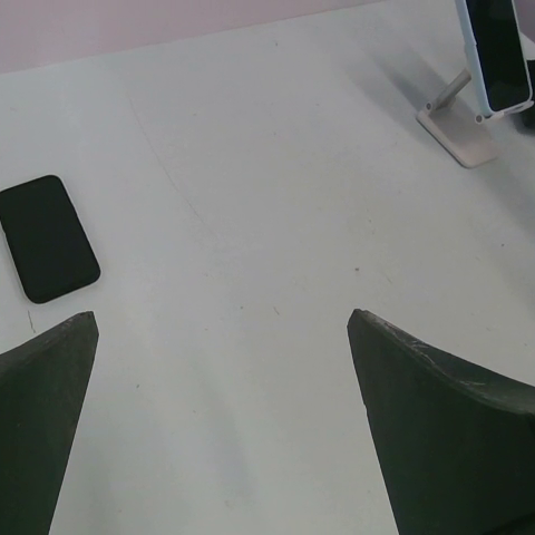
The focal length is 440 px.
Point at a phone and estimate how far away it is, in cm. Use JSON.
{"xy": [49, 245], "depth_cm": 44.8}
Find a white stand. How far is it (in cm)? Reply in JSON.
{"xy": [453, 125], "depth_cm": 59.3}
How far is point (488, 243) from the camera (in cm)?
49.9
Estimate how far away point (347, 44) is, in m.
0.683
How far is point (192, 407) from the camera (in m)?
0.385
